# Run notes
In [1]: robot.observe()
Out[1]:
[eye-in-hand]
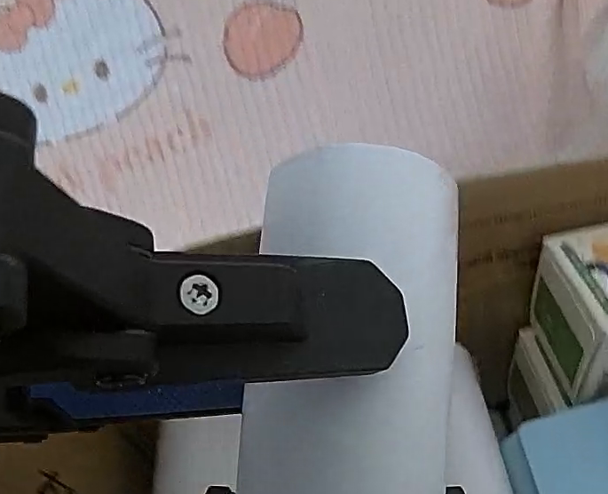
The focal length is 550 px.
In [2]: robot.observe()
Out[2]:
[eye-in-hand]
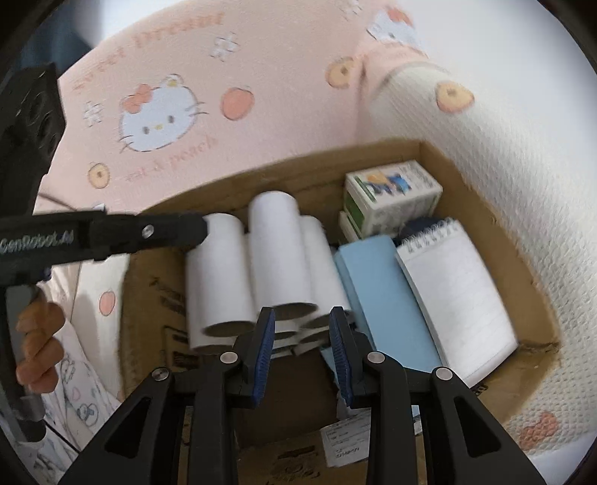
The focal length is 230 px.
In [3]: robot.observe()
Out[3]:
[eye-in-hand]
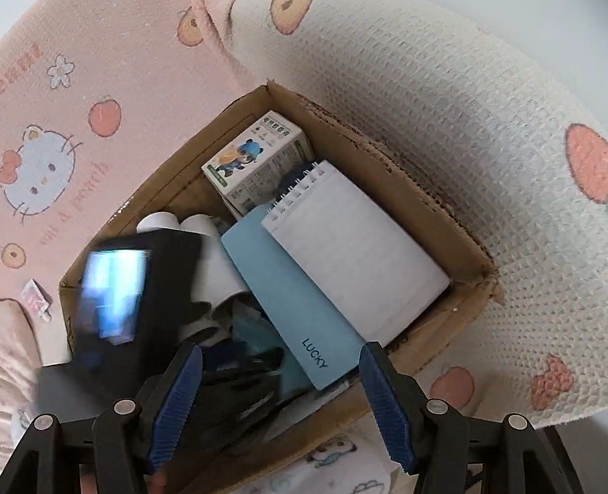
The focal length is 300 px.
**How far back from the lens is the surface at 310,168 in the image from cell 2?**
7.5 inches

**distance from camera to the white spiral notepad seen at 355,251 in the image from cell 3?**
7.9 inches

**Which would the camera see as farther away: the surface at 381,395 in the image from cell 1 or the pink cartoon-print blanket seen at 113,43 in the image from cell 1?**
the pink cartoon-print blanket seen at 113,43 in the image from cell 1

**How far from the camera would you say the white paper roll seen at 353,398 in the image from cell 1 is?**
3.7 inches

